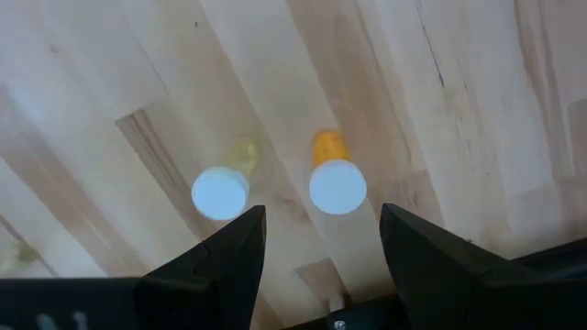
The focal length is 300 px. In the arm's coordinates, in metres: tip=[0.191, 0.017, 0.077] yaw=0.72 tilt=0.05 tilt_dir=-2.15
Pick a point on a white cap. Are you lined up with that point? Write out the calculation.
White cap: pixel (337, 180)
Going straight down, the gripper lands at: (322, 182)
Error right in the picture ≈ 0.006 m
Error up in the picture ≈ 0.001 m
Picture right, in the arm's axes = (cos(yaw), sin(yaw)) = (cos(0.72), sin(0.72)) = (0.752, 0.659)
Picture up, in the arm's axes = (-sin(yaw), cos(yaw)) = (-0.659, 0.752)
Move = error right × picture right + error up × picture up = 0.006 × (0.752, 0.659) + 0.001 × (-0.659, 0.752) = (0.004, 0.005) m
Goal = tip + move = (0.191, 0.017) + (0.004, 0.005) = (0.195, 0.022) m
Distance to move = √(0.004² + 0.005²) = 0.006 m
Lined up (within 0.02 m)? 0.006 < 0.02, so yes
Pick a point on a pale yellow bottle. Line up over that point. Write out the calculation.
Pale yellow bottle: pixel (221, 186)
Going straight down, the gripper lands at: (322, 182)
Error right in the picture ≈ -0.047 m
Error up in the picture ≈ -0.002 m
Picture right, in the arm's axes = (cos(yaw), sin(yaw)) = (cos(0.72), sin(0.72)) = (0.752, 0.659)
Picture up, in the arm's axes = (-sin(yaw), cos(yaw)) = (-0.659, 0.752)
Move = error right × picture right + error up × picture up = -0.047 × (0.752, 0.659) + (-0.002) × (-0.659, 0.752) = (-0.034, -0.032) m
Goal = tip + move = (0.191, 0.017) + (-0.034, -0.032) = (0.157, -0.015) m
Distance to move = √((-0.034)² + (-0.032)²) = 0.047 m
Lined up to begin with (within 0.02 m)? 0.047 ≥ 0.02, so no
